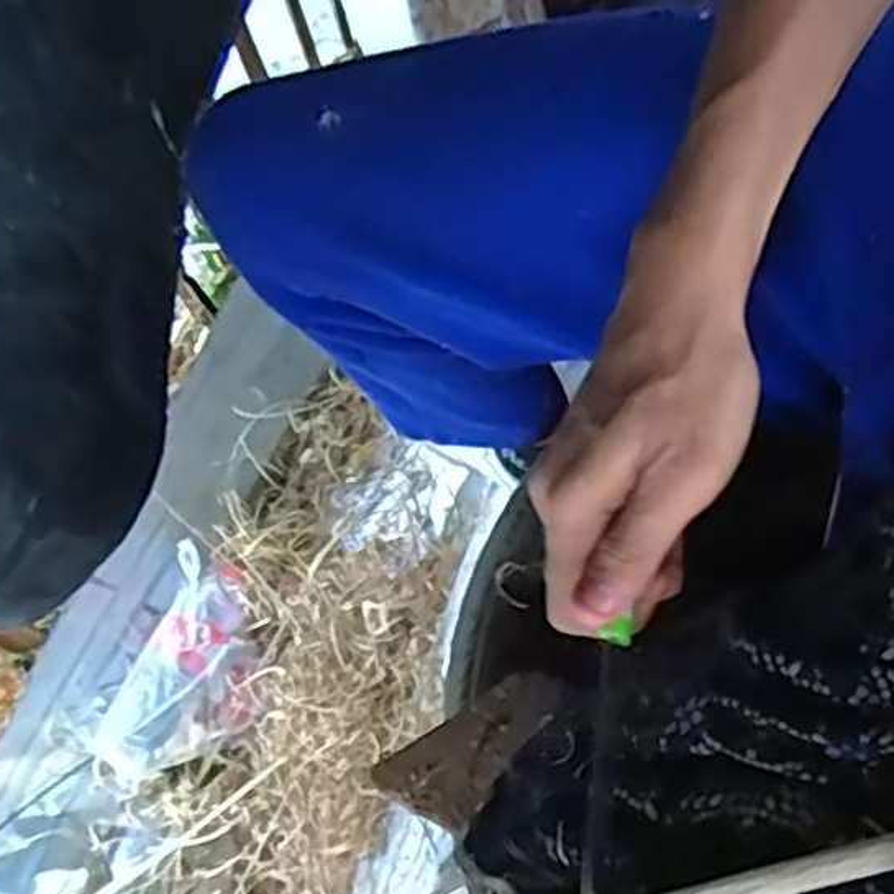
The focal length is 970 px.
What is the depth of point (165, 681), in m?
0.98
